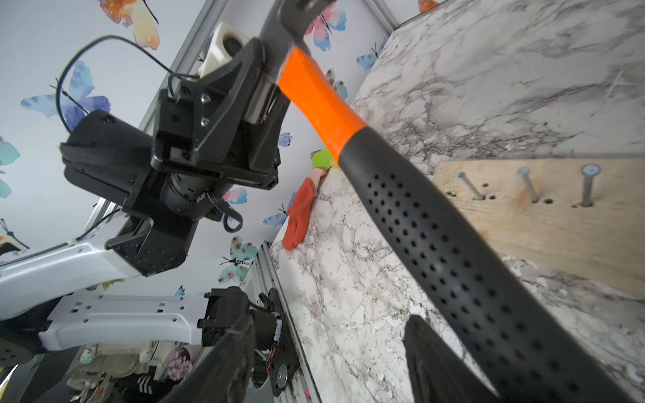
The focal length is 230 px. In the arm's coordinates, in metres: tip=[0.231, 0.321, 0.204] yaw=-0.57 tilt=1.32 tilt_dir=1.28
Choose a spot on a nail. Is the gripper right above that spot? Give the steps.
Nail: pixel (462, 174)
Going straight down, the gripper lands at: (498, 376)
Offset right in the picture ~ 0.059 m, ignoring height (the point only appears left of the landing spot because of the viewpoint)
Offset up in the picture ~ 0.129 m
Picture right, in the arm's axes = (cos(yaw), sin(yaw)) = (cos(-0.57), sin(-0.57)) = (0.842, -0.540)
Picture up, in the arm's axes = (-sin(yaw), cos(yaw)) = (0.540, 0.842)
Move = offset right * picture right + offset up * picture up = 0.059 * (0.842, -0.540) + 0.129 * (0.540, 0.842) = (0.119, 0.077) m
Target = tip + move = (0.231, 0.321) + (0.119, 0.077) = (0.350, 0.398) m
Length of the move = sqrt(0.119**2 + 0.077**2) = 0.142 m
Lined up (within 0.02 m)? 0.142 >= 0.02, so no
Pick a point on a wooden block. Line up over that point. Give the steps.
Wooden block: pixel (583, 241)
Going straight down, the gripper lands at: (498, 376)
Offset right in the picture ~ 0.099 m
Offset up in the picture ~ 0.065 m
Picture right, in the arm's axes = (cos(yaw), sin(yaw)) = (cos(-0.57), sin(-0.57)) = (0.842, -0.540)
Picture up, in the arm's axes = (-sin(yaw), cos(yaw)) = (0.540, 0.842)
Move = offset right * picture right + offset up * picture up = 0.099 * (0.842, -0.540) + 0.065 * (0.540, 0.842) = (0.118, 0.001) m
Target = tip + move = (0.231, 0.321) + (0.118, 0.001) = (0.349, 0.322) m
Length of the move = sqrt(0.118**2 + 0.001**2) = 0.118 m
Lined up already (within 0.02 m)? 0.118 >= 0.02, so no
